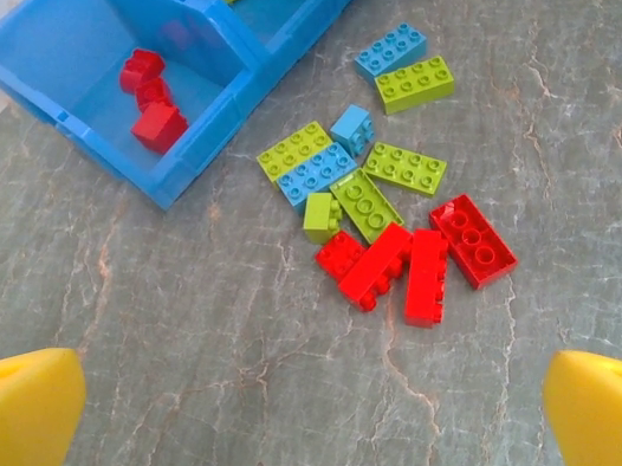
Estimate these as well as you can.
One person says the long red studded plastic brick at pixel (365,280) is left of the small red studded plastic brick at pixel (479,251) in the camera view; another says right. Which word did the correct person use: left or right? left
To set a block down between the small red studded plastic brick at pixel (479,251) and the long red studded plastic brick at pixel (365,280) in the image, which side of the small red studded plastic brick at pixel (479,251) should it go on, left or right? left
